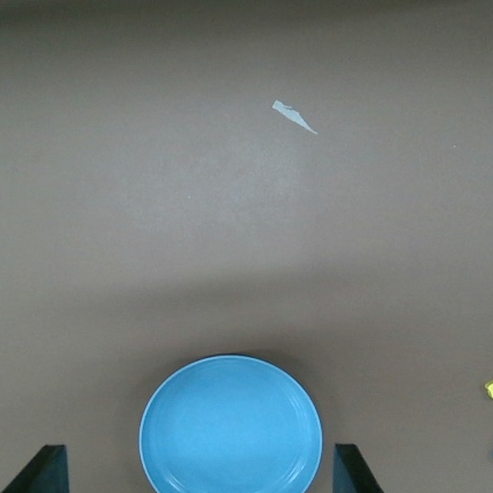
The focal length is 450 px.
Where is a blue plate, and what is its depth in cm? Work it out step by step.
Location: (230, 433)
Edge pixels: (140, 441), (321, 441)
Size in pixels = 321 - 140 = 181 px
Real size: about 19.9 cm
Depth = focal length * real size / size in pixels = 450 * 19.9 / 181 = 49.5 cm
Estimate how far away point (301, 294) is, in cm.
49.4
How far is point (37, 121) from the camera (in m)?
0.472
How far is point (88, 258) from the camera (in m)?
0.490
